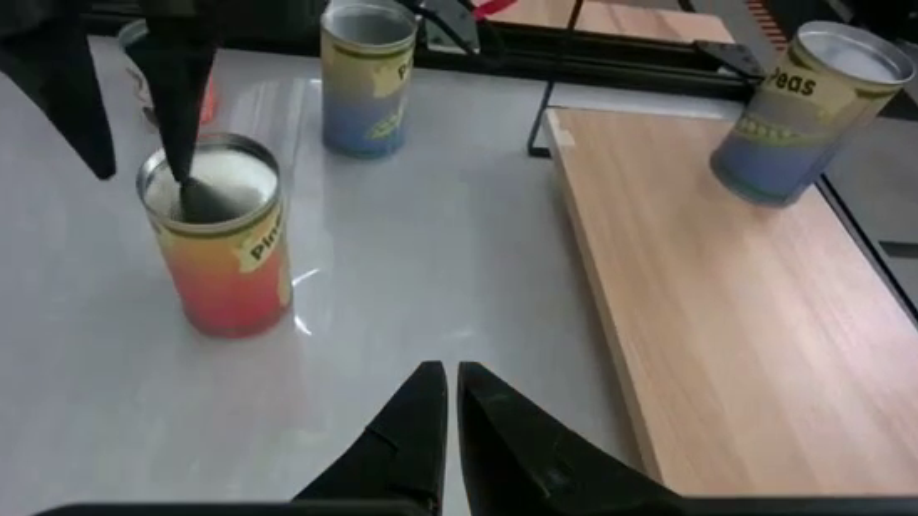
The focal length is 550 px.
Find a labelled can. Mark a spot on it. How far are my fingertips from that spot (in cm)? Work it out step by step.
Where the fingertips would meet: pixel (466, 398), depth ≈ 10.9 cm
Labelled can: pixel (225, 257), depth ≈ 26.9 cm
Ahead = object depth − fingertip depth = 26.9 − 10.9 = 16.0 cm
Right of the fingertips ≈ -10.2 cm
Down from the fingertips ≈ -4.2 cm
Straight-line distance = √(ahead² + right² + down²) = √(16.0² + (-10.2)² + (-4.2)²) = 19.4 cm
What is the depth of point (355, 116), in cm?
40.4
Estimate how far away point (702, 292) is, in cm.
33.3
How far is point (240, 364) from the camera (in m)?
0.318
